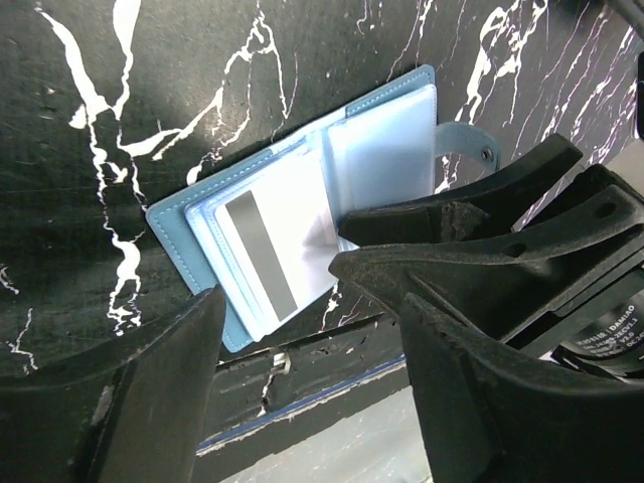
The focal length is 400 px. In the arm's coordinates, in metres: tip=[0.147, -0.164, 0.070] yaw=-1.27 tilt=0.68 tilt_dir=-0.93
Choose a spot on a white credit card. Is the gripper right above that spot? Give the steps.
White credit card: at (278, 228)
Where the gripper would land: (252, 238)
Offset right in the picture: about 0.014 m
Offset up in the picture: about -0.001 m
Picture right, in the arm's axes = (cos(yaw), sin(yaw)) = (cos(-1.27), sin(-1.27)) = (0.296, -0.955)
Picture up, in the arm's axes = (-sin(yaw), cos(yaw)) = (0.955, 0.296)
Move = offset right * picture right + offset up * picture up = 0.014 * (0.296, -0.955) + (-0.001) * (0.955, 0.296) = (0.003, -0.014) m
Target = tip + move = (0.147, -0.164) + (0.003, -0.014) = (0.150, -0.178) m
Length of the move = sqrt(0.003^2 + (-0.014)^2) = 0.014 m
Lined up (within 0.02 m)? 0.014 < 0.02, so yes
